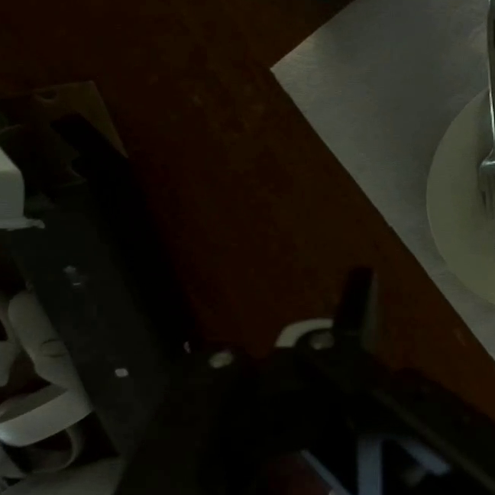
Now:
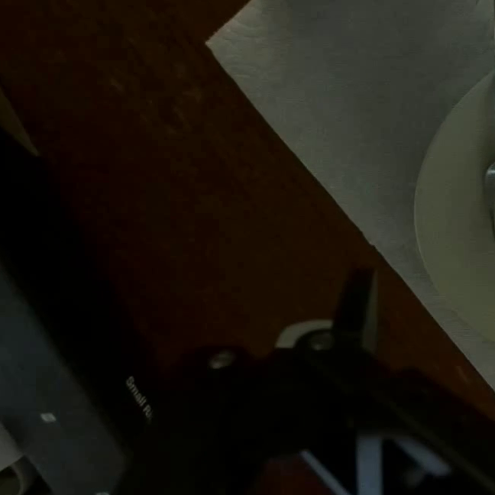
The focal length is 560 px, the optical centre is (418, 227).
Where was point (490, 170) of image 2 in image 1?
[483, 163]
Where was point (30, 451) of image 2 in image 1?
[98, 406]
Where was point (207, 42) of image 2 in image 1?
[271, 68]
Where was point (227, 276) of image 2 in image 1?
[271, 256]
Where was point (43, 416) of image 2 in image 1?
[117, 371]
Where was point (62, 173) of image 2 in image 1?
[143, 170]
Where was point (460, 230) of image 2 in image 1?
[461, 210]
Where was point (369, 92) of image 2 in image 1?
[392, 105]
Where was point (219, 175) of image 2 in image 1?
[272, 171]
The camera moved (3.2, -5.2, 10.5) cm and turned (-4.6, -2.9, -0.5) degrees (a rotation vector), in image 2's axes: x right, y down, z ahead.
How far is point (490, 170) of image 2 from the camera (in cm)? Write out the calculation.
Match in image 1: (483, 163)
Lens distortion: small
Corrected for the turn = (483, 163) rotated by (4.6, 2.9, 0.5) degrees = (514, 117)
Disparity in y = 117 - 170 = -53 px
Pixels from centre = 117 - 227 = -110 px
Depth = (focal length * move down - pixels from centre * move ahead) / disparity = (560 * (-5.2) - (-110) * 10.5) / (-53) = (-2912 - (-1155)) / (-53) = -1757 / (-53) = 33.2 cm
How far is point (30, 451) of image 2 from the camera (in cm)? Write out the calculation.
Match in image 1: (98, 406)
Lens distortion: small
Corrected for the turn = (98, 406) rotated by (4.6, 2.9, 0.5) degrees = (140, 351)
Disparity in x = 140 - 30 = 110 px
Pixels from centre = 140 - 418 = -278 px
Depth = (focal length * move right - pixels from centre * move ahead) / disparity = (560 * 3.2 - (-278) * 10.5) / 110 = (1792 - (-2919)) / 110 = 4711 / 110 = 42.8 cm
